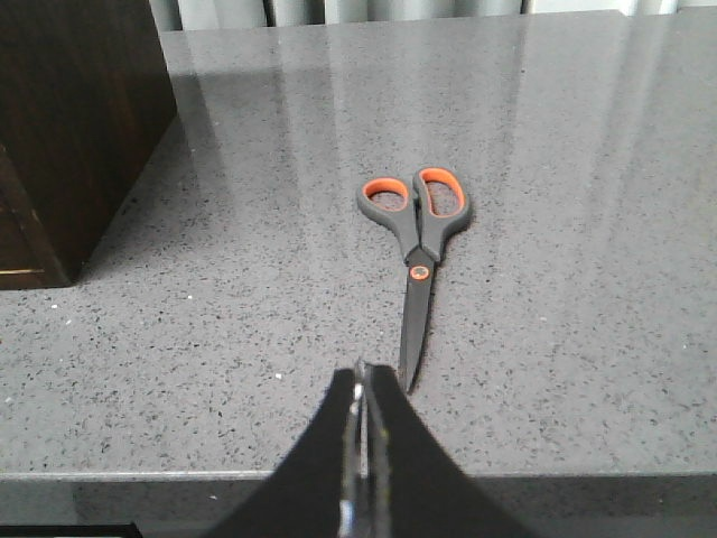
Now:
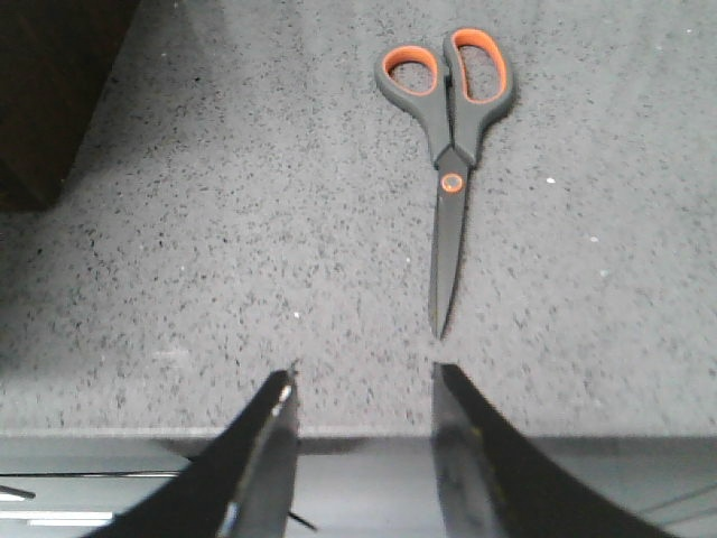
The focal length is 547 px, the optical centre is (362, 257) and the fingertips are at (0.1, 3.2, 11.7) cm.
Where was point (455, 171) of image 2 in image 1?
[423, 264]
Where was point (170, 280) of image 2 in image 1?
[165, 348]
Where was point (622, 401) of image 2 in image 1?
[575, 445]
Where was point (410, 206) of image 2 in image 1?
[384, 292]
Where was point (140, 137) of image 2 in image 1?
[152, 240]
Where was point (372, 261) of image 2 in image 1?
[349, 333]
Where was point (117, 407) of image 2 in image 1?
[100, 452]
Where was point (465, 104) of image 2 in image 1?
[431, 218]
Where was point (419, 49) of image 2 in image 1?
[393, 181]
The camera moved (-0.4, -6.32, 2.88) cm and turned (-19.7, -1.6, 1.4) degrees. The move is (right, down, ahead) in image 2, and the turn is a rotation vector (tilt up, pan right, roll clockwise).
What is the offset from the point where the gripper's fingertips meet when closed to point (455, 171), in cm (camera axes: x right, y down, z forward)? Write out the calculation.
In image 1: (423, 264)
Lens distortion: small
Corrected for the turn = (423, 264) rotated by (19.7, 1.6, -1.4) degrees = (440, 67)
Shift in y = 67 - 171 = -104 px
Pixels from centre = 67 - 257 = -190 px
Depth = (focal length × move down - pixels from centre × move ahead) / shift = (547 × (-6.32) - (-190) × 2.88) / (-104) = (-3457.04 - (-547.2)) / (-104) = -2909.84 / (-104) = 28.0 cm
Right of the camera = (x - centre x) × depth / focal length = (455 - 362) × 28.0 / 547 = 4.8 cm
Down from the camera = (y - centre y) × depth / focal length = (171 - 257) × 28.0 / 547 = -4.4 cm
Offset = (right, down, depth) - fingertips = (4.8, -4.4, 28.0) - (0.1, 3.2, 11.7) = (4.7, -7.6, 16.3) cm
Between the fingers? no
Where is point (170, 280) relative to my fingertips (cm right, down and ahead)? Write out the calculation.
In image 1: (165, 348)
Lens distortion: small
Corrected for the turn = (165, 348) rotated by (19.7, 1.6, -1.4) degrees = (182, 163)
Shift in y = 163 - 280 = -117 px
Pixels from centre = 163 - 257 = -94 px
Depth = (focal length × move down - pixels from centre × move ahead) / shift = (547 × (-6.32) - (-94) × 2.88) / (-117) = (-3457.04 - (-270.72)) / (-117) = -3186.32 / (-117) = 27.2 cm
Right of the camera = (x - centre x) × depth / focal length = (170 - 362) × 27.2 / 547 = -9.5 cm
Down from the camera = (y - centre y) × depth / focal length = (280 - 257) × 27.2 / 547 = 1.1 cm
Offset = (right, down, depth) - fingertips = (-9.5, 1.1, 27.2) - (0.1, 3.2, 11.7) = (-9.6, -2.1, 15.5) cm
Between the fingers? no
